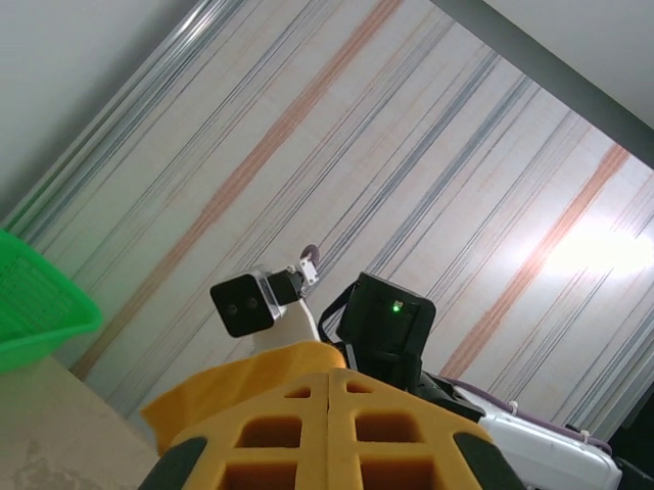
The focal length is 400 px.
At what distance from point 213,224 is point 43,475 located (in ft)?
1.409

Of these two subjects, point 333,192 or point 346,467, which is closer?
point 346,467

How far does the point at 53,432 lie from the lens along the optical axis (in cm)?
51.8

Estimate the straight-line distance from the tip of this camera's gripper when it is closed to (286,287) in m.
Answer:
0.191

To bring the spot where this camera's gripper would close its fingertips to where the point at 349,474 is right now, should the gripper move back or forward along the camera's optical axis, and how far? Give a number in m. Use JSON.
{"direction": "back", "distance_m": 0.040}

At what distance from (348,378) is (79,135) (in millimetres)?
825

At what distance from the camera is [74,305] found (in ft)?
2.137

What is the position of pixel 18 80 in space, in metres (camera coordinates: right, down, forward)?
(-0.467, -0.250, 0.606)

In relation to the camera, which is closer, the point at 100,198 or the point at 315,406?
the point at 315,406

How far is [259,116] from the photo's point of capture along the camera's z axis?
2.460ft

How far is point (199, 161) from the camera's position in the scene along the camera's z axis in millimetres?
743

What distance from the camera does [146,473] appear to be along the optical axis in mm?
569

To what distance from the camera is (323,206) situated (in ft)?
2.428

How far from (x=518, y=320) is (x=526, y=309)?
0.024m

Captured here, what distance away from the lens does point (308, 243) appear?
735 millimetres

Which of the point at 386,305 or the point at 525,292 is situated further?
the point at 525,292

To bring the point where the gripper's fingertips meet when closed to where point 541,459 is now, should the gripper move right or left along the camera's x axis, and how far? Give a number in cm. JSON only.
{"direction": "right", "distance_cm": 20.3}

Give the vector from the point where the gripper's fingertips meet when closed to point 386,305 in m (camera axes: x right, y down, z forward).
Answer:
(0.050, 0.016, 0.225)

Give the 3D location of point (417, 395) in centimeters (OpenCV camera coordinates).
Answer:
(8.0, 12.9, 33.5)

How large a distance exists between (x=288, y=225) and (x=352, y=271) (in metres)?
0.144

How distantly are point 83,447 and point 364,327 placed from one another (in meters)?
0.463

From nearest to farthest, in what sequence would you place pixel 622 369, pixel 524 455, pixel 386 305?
pixel 386 305 < pixel 524 455 < pixel 622 369

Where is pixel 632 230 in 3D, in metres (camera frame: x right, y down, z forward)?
(0.579, -0.023, 0.738)

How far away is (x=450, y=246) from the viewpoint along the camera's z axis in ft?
2.414

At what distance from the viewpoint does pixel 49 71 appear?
64.0cm

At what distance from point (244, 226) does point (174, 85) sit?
0.989 ft

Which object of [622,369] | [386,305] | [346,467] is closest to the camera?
[346,467]
